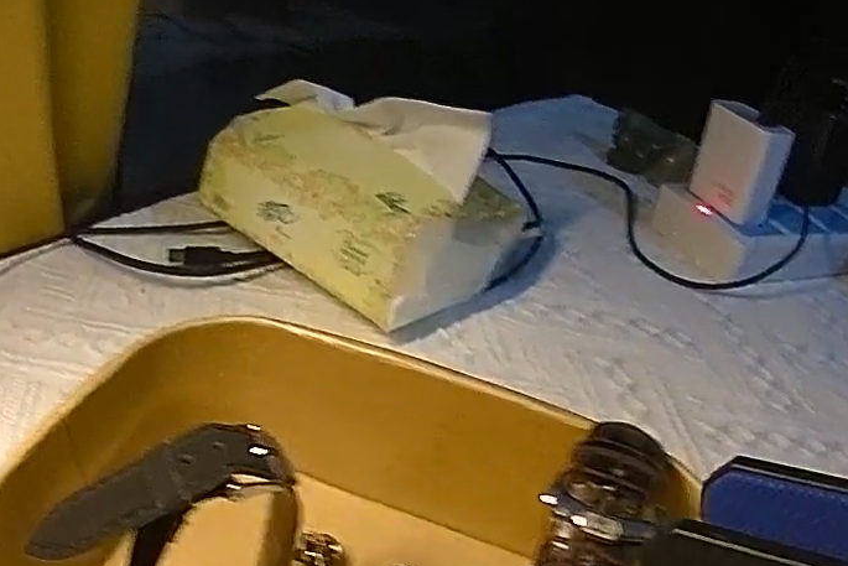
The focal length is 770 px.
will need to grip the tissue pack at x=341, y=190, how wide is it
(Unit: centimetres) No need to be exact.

9 cm.

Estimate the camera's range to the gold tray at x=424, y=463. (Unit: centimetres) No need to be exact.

22 cm.

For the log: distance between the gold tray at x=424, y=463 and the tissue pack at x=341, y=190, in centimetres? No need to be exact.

12 cm.

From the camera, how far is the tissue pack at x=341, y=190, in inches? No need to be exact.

11 in.

